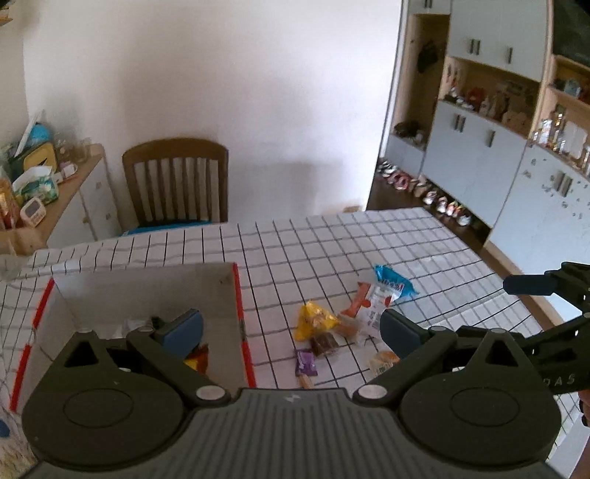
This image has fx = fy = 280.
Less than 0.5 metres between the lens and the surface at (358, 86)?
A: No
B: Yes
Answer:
A
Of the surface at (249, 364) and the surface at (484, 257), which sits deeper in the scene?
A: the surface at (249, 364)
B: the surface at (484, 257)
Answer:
B
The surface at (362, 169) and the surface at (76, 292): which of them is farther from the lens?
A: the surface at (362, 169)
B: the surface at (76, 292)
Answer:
A
